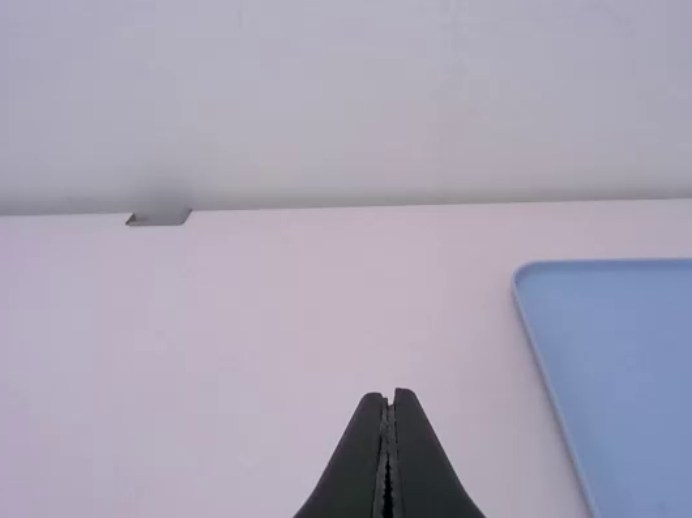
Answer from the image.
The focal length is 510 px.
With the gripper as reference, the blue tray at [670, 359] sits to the right.
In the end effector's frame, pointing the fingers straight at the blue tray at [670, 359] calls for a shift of 20 cm to the right and 17 cm down.
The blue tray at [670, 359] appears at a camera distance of 36 cm.
